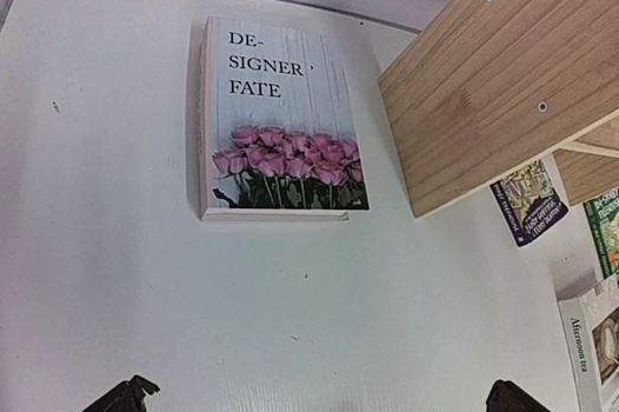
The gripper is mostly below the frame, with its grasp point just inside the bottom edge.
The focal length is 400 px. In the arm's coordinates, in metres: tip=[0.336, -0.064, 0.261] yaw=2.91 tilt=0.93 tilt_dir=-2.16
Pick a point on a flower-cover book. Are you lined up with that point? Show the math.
Flower-cover book: pixel (279, 151)
Spot straight below the gripper: (189, 374)
Gap right in the picture ≈ 0.058 m
Gap up in the picture ≈ 0.203 m
Picture right, in the arm's axes = (cos(yaw), sin(yaw)) = (cos(2.91), sin(2.91)) = (-0.973, 0.230)
Picture up, in the arm's axes = (-sin(yaw), cos(yaw)) = (-0.230, -0.973)
Move = gap right · picture right + gap up · picture up = 0.058 · (-0.973, 0.230) + 0.203 · (-0.230, -0.973) = (-0.103, -0.184) m
Target = tip + move = (0.336, -0.064) + (-0.103, -0.184) = (0.233, -0.248) m
Distance to move = √((-0.103)² + (-0.184)²) = 0.211 m
Lined up (within 0.02 m)? 0.211 ≥ 0.02, so no
